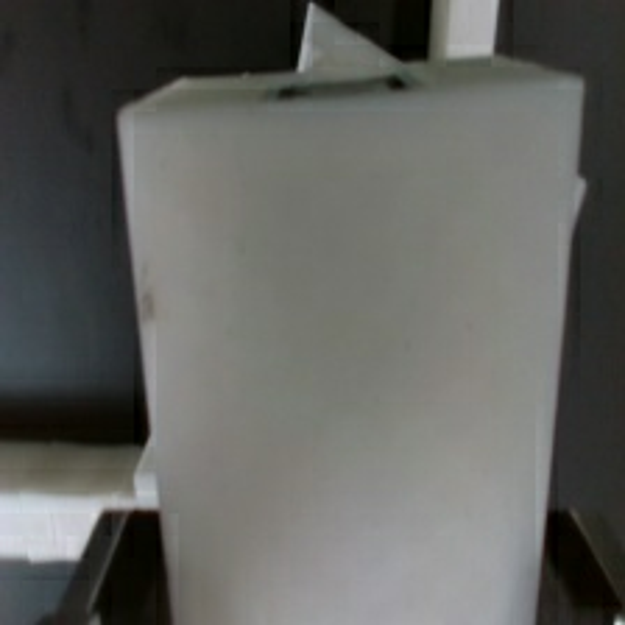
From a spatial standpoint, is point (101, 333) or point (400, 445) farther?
point (101, 333)

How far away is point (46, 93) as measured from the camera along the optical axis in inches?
8.52

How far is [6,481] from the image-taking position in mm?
228

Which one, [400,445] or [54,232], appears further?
[54,232]

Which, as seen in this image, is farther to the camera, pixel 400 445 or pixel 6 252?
pixel 6 252

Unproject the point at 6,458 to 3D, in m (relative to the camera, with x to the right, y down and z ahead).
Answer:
(-0.165, 0.045, 0.235)

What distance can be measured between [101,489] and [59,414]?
39 mm

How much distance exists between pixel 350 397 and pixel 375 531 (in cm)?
1.5

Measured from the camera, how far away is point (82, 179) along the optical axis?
224mm

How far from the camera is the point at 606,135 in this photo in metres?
0.224

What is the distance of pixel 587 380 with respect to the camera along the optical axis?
0.248 metres

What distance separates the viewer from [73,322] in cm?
23.6

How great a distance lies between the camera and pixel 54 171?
0.730ft

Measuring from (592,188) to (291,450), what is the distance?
0.219m

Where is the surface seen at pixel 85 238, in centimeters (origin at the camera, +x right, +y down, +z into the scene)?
(-12.0, -2.0, 22.9)

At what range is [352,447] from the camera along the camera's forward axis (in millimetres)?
74

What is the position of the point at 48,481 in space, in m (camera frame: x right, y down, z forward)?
(-0.139, 0.051, 0.230)

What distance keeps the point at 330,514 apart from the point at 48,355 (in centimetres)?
21.9

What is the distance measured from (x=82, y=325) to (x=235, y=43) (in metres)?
0.118

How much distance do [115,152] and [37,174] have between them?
0.132 ft

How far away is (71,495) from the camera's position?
22.6 centimetres
